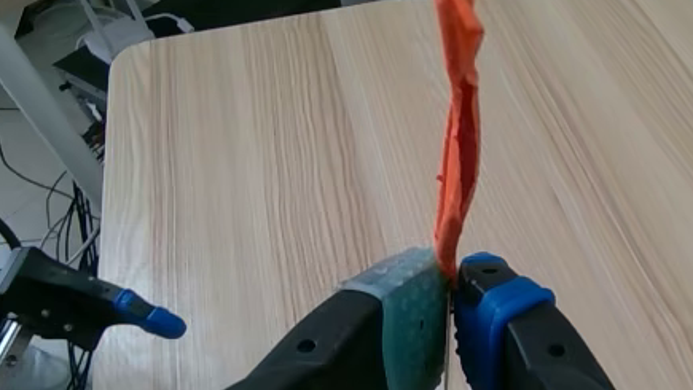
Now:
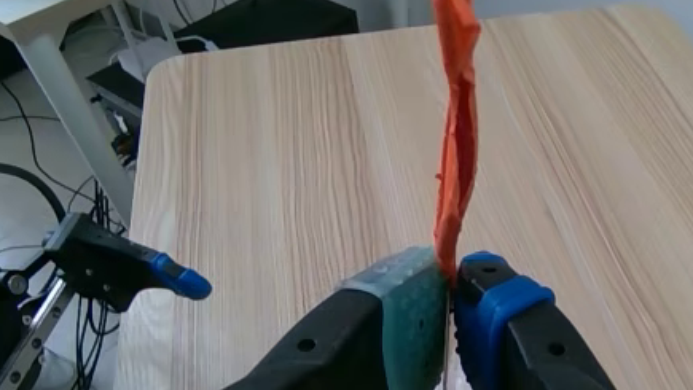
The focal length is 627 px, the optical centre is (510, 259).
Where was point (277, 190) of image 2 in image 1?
[259, 189]
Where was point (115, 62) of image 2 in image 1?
[82, 46]
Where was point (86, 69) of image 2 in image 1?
[54, 53]
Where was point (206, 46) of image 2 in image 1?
[178, 25]
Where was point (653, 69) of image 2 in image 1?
[661, 33]
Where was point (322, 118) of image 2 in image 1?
[304, 105]
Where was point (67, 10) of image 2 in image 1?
out of view
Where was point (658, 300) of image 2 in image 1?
[681, 294]
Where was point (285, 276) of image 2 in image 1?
[273, 286]
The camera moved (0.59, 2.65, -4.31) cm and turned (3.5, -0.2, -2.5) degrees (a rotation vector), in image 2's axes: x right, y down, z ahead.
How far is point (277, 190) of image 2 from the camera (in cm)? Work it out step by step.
Match in image 1: (259, 189)
Lens distortion: small
Without the rotation = (259, 189) rotated by (-3.5, 0.2, 2.5) degrees = (265, 217)
Disparity in y = 217 - 190 = 27 px
Pixels from centre = 217 - 259 = -42 px
Depth = (focal length * move down - pixels from centre * move ahead) / disparity = (627 * 2.65 - (-42) * (-4.31)) / 27 = (1661.55 - 181.02) / 27 = 1480.53 / 27 = 54.8 cm
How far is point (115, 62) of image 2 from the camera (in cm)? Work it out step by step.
Match in image 1: (82, 46)
Lens distortion: too large to triangulate
Depth by eye: about 105.2 cm
